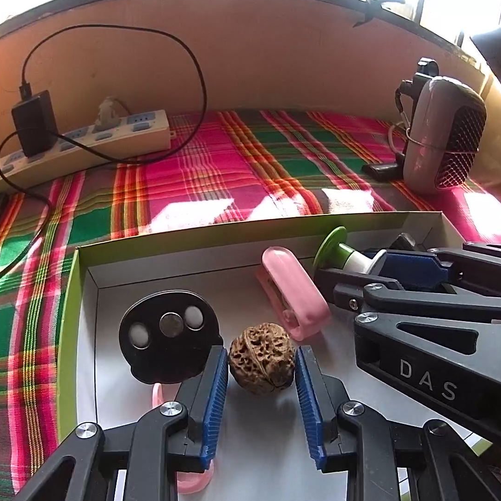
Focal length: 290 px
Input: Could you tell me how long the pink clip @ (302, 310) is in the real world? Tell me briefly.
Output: 4.7 cm, roughly.
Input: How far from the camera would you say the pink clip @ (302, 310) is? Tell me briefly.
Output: About 13.0 cm.
